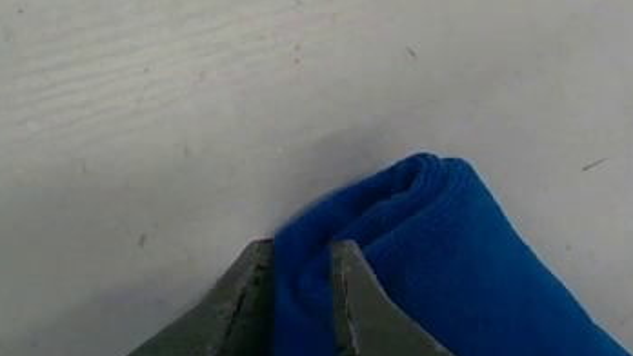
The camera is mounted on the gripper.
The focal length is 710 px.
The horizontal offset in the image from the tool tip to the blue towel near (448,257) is 1.6 inches to the right.
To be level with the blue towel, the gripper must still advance 1.3 inches.
